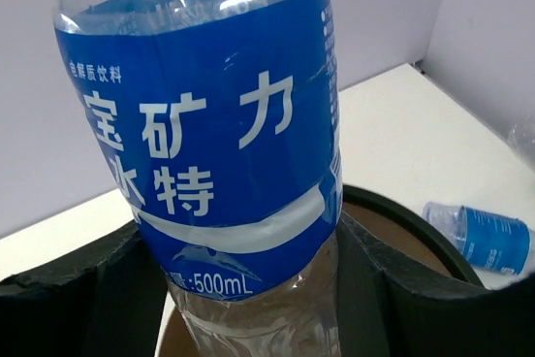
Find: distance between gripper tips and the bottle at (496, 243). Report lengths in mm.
roughly 383 mm
